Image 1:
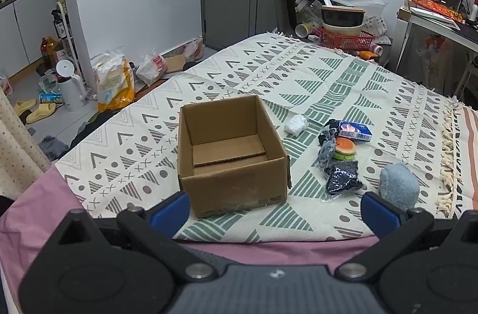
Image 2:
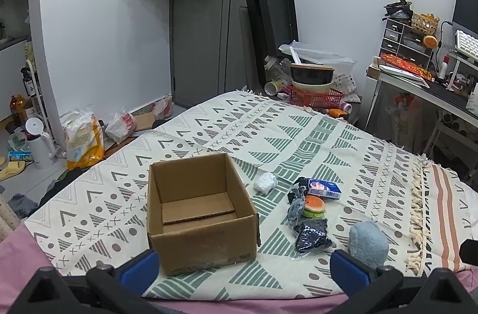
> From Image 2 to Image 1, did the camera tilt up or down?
down
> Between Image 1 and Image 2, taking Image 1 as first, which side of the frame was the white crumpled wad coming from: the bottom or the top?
the top
